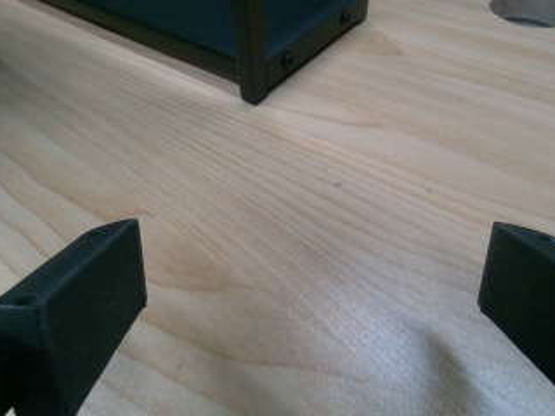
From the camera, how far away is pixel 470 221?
3.65 inches

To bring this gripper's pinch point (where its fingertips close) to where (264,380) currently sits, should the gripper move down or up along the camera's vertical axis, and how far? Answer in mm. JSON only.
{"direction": "down", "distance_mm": 27}

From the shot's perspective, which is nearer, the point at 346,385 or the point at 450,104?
the point at 346,385

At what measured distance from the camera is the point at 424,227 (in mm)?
92

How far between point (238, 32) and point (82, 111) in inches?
2.44

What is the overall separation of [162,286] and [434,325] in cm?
6.0

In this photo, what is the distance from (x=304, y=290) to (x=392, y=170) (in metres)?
0.043

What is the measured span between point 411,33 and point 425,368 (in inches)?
4.98

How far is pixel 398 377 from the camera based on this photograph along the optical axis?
0.237ft

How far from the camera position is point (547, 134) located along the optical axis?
0.359ft

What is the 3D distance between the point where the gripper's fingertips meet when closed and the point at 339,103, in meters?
0.044

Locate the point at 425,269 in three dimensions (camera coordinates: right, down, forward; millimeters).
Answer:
(34, 14, 86)

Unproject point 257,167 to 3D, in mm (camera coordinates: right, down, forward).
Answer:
(-6, -12, 108)

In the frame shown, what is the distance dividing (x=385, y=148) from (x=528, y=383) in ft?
0.217

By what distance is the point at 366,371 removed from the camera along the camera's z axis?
0.073 m

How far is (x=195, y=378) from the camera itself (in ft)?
0.243

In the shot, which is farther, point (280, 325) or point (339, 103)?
point (339, 103)

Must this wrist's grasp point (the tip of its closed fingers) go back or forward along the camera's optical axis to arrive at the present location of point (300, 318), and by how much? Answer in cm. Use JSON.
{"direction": "back", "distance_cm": 3.2}

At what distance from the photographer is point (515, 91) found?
12.2cm

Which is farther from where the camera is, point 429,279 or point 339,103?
point 339,103

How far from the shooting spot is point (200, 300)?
0.276 ft

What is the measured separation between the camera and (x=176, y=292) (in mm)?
86

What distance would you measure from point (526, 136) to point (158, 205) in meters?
0.107

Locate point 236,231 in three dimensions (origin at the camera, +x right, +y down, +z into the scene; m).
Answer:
(-0.010, 0.006, 0.095)

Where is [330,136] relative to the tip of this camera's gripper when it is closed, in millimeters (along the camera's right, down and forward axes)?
(7, -28, 2)
